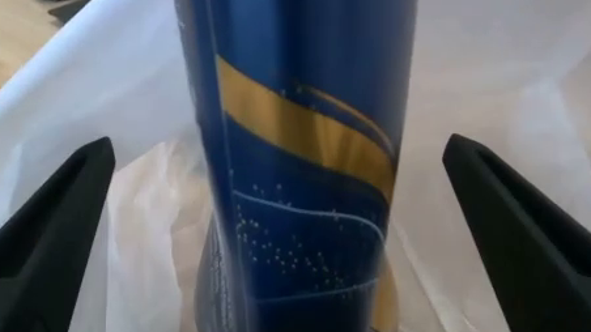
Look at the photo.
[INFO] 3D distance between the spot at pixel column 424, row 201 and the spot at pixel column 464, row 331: 0.053 metres.
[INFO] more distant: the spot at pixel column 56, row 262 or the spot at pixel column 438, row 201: The spot at pixel column 438, row 201.
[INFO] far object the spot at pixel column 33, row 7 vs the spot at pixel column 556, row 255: The spot at pixel column 33, row 7.
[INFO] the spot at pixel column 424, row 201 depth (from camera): 0.173 metres.
